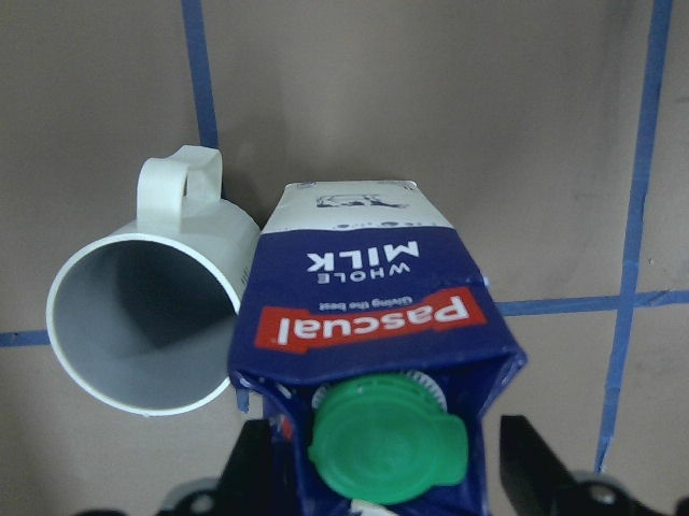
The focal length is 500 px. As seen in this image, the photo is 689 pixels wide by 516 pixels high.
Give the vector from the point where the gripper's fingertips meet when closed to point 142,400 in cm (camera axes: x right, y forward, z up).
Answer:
(-10.4, 6.5, -0.7)

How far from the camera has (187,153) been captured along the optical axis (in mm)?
244

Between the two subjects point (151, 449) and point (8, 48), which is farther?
point (151, 449)

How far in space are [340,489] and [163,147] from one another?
0.22 metres

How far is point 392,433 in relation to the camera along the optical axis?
0.11m

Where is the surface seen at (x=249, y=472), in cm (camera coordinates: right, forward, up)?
(-2.4, 12.1, -5.2)

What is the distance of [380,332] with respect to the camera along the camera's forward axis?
126mm

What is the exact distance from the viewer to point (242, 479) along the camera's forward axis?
0.12 metres

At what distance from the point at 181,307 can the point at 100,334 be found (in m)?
0.07

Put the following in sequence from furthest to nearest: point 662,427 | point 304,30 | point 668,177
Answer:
point 662,427
point 668,177
point 304,30

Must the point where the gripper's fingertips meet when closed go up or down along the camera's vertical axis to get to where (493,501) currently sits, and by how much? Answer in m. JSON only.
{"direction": "down", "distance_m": 0.119}

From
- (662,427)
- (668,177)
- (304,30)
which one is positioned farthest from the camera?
(662,427)

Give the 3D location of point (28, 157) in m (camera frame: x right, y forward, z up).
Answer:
(-0.178, 0.280, 0.057)

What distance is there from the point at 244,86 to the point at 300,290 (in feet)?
0.54

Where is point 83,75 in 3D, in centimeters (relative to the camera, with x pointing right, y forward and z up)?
(-14.1, 26.6, 9.7)

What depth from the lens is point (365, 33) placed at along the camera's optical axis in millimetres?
261

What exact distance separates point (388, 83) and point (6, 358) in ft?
0.96

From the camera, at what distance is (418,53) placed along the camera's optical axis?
265 mm

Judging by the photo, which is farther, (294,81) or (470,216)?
(470,216)

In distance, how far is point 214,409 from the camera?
13.20 inches

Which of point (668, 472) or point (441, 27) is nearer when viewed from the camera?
point (441, 27)

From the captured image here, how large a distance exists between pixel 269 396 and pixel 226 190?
19.3 cm

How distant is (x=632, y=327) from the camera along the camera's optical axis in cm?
31.8

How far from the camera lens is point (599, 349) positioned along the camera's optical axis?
0.32 m

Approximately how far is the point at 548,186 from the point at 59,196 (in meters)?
0.28

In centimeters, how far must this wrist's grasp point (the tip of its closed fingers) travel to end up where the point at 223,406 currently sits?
20.3

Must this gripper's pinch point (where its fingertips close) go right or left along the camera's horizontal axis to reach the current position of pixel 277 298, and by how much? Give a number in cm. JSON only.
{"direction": "left", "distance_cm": 3.2}
